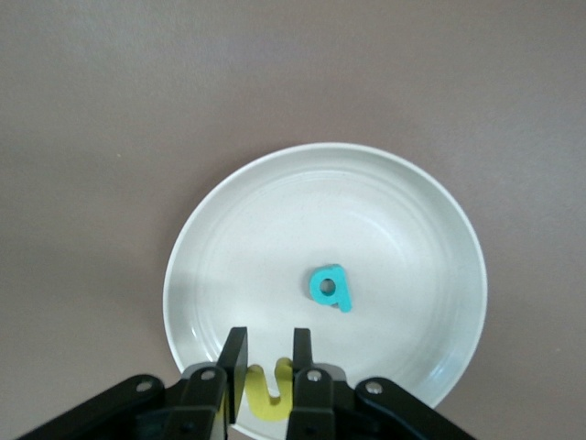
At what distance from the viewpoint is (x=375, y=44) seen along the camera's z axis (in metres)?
0.214

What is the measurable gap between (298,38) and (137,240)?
6.31 inches

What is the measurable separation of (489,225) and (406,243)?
0.060 m

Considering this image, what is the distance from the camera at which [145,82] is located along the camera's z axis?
0.212 meters

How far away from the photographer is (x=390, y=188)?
218 millimetres

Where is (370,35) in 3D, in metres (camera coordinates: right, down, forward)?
(0.045, -0.113, 0.213)

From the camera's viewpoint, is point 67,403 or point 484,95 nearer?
point 484,95

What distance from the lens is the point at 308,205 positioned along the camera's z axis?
0.223 m

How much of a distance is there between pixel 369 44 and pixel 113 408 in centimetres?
22.0

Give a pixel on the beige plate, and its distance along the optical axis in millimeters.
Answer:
(394, 230), 227 millimeters

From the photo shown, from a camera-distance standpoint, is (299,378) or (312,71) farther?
(312,71)

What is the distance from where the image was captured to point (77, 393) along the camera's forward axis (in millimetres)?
242

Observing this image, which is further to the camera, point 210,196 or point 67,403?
point 67,403

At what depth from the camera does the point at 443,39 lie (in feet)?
0.708

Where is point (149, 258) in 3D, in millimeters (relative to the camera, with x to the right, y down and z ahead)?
(-95, 24, 229)

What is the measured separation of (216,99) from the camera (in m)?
0.215

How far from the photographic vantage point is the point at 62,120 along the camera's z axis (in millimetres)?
213

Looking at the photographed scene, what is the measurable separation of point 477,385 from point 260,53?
0.890 ft
